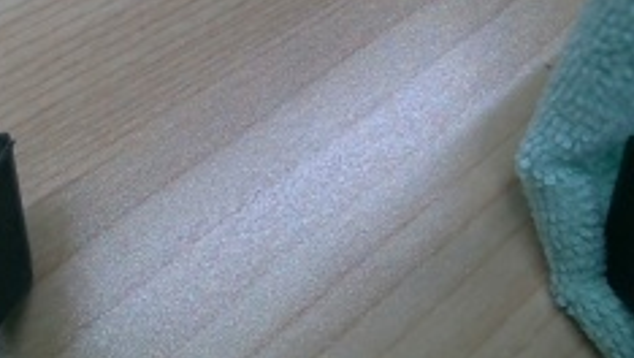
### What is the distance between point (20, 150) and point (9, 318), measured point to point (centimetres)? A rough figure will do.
~3 cm

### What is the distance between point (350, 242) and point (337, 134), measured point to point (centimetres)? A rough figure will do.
~2 cm

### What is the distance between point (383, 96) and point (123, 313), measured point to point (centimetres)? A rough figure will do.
~6 cm

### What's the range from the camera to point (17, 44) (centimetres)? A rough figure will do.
11 cm, roughly.

